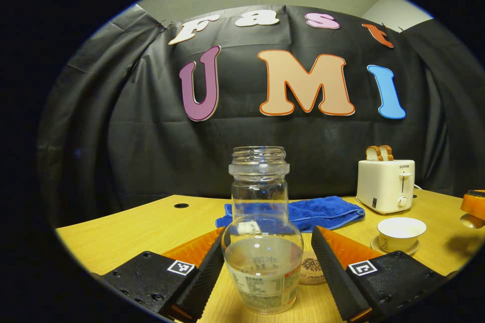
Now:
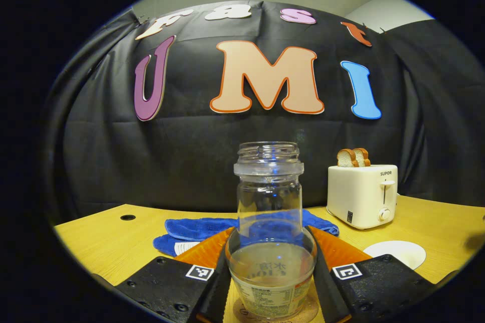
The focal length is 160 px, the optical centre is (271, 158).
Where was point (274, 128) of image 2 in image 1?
[313, 128]
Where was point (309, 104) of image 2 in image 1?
[341, 106]
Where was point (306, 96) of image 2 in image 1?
[339, 99]
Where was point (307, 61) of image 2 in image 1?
[338, 67]
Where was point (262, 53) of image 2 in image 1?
[299, 62]
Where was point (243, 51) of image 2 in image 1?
[282, 60]
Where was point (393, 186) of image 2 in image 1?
[410, 177]
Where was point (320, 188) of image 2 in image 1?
[351, 178]
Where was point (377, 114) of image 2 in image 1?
[402, 114]
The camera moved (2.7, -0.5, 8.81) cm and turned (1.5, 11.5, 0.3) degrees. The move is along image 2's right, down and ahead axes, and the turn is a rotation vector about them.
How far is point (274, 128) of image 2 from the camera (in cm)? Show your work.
Match in image 1: (313, 128)
Lens distortion: too large to triangulate
Estimated depth ~ 43.6 cm
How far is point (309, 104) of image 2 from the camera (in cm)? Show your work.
Match in image 1: (341, 106)
Lens distortion: too large to triangulate
Estimated depth ~ 44.6 cm
